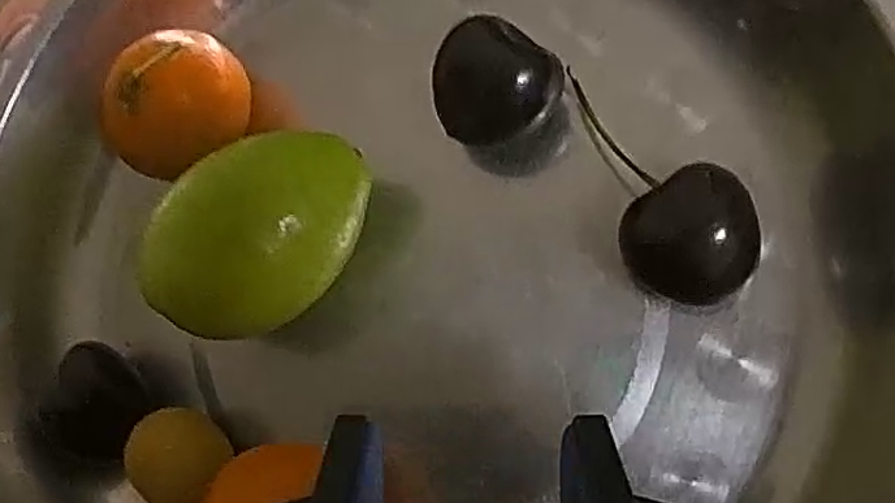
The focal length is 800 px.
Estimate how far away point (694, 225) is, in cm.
14.5
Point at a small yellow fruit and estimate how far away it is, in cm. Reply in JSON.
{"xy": [174, 454], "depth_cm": 16.4}
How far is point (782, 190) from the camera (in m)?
0.158
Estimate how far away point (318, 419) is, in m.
0.177
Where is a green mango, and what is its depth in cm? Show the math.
Pixel: (260, 225)
Edge pixels: (183, 329), (324, 134)
Apparent span = sqrt((324 - 183)^2 + (329 - 134)^2) = 241 px
Real span ≈ 5.0 cm
Distance from the camera = focal length * real span / apparent span = 800 * 5.0 / 241 = 16.6 cm
